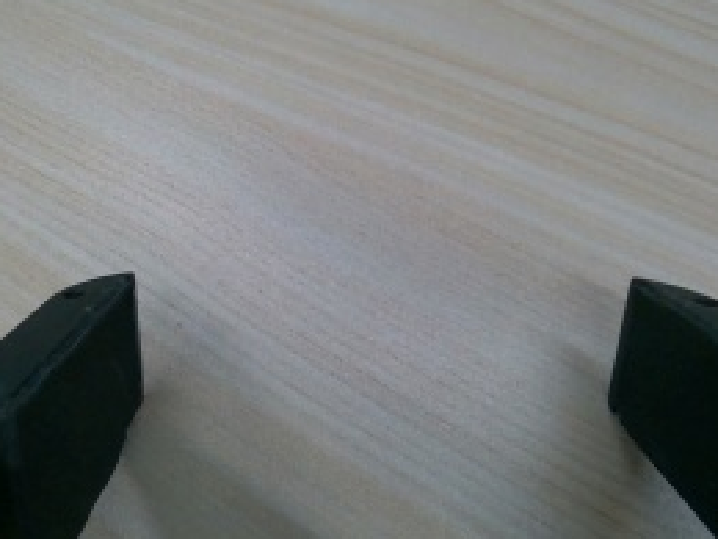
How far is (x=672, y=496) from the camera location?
101 millimetres

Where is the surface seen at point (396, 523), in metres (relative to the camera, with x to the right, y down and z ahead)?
(0.006, 0.040, 0.096)

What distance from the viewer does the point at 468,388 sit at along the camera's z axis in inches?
4.21

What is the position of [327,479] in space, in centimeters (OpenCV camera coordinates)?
(-0.5, 3.4, 9.9)

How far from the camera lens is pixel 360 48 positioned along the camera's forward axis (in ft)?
0.47

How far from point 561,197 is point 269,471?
0.260 ft

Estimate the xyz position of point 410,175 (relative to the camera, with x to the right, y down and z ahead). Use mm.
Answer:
(11, -20, 128)

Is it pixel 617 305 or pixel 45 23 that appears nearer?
pixel 617 305

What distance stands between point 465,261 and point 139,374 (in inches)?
2.51

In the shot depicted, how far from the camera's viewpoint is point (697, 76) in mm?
145

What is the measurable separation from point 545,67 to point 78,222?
11.1 cm

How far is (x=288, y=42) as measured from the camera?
0.14m

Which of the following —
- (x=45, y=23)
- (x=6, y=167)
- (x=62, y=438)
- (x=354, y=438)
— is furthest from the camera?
(x=45, y=23)

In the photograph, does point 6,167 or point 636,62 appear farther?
point 636,62

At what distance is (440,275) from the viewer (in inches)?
4.60

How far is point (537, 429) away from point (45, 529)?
76 millimetres

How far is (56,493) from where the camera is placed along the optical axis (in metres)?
0.06

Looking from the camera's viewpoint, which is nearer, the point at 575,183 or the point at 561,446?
the point at 561,446

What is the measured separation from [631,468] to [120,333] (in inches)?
3.32

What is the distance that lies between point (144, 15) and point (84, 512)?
0.400 feet

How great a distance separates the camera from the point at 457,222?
123 millimetres

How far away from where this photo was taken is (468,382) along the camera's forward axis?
0.352ft

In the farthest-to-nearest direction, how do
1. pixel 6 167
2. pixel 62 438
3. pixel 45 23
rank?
1. pixel 45 23
2. pixel 6 167
3. pixel 62 438
